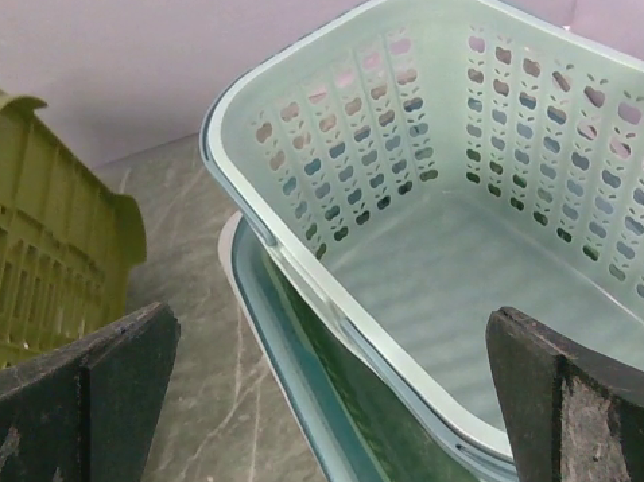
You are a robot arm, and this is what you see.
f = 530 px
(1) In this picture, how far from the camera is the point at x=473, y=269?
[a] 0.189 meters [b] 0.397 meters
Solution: [b] 0.397 meters
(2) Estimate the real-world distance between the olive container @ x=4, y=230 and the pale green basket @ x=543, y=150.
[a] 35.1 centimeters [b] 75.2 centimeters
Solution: [a] 35.1 centimeters
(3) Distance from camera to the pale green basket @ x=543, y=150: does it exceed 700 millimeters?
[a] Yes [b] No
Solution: [b] No
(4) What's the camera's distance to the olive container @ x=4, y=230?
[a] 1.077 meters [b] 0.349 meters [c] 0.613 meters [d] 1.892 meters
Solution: [b] 0.349 meters
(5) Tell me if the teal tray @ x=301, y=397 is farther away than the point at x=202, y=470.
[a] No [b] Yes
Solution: [a] No
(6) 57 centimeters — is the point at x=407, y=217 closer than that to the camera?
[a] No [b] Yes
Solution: [b] Yes
